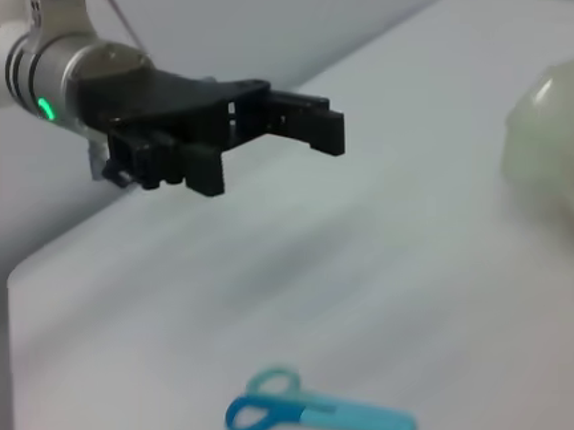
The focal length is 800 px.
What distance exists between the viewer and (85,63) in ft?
1.400

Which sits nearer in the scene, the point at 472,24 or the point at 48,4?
the point at 48,4

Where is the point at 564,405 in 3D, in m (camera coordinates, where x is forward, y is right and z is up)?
(0.379, 0.129, -0.089)

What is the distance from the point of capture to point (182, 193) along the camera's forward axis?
31.27 inches

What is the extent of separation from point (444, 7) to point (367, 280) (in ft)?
1.499

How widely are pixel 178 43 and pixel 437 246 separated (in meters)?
0.435

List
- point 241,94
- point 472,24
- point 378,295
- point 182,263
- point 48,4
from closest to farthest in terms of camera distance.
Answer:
1. point 241,94
2. point 48,4
3. point 378,295
4. point 182,263
5. point 472,24

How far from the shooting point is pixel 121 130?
0.375 meters

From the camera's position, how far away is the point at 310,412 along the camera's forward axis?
1.471 feet

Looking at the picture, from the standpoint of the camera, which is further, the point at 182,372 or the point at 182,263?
the point at 182,263

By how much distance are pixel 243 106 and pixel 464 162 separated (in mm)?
248

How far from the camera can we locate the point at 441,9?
0.872 meters

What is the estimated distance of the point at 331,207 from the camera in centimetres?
63.3

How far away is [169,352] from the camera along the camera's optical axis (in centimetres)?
57.5

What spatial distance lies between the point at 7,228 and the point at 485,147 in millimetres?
511

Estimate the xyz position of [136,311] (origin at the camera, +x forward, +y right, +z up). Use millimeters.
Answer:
(646, -119, -76)

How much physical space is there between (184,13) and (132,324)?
14.10 inches

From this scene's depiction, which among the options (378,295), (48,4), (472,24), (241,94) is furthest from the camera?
(472,24)

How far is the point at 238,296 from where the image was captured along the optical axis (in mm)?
593

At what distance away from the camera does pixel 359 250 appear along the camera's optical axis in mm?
566

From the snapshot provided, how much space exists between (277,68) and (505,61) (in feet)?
0.917

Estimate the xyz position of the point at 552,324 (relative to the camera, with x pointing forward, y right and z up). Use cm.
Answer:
(42.2, 13.9, -5.7)

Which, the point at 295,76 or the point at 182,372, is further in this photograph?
the point at 295,76
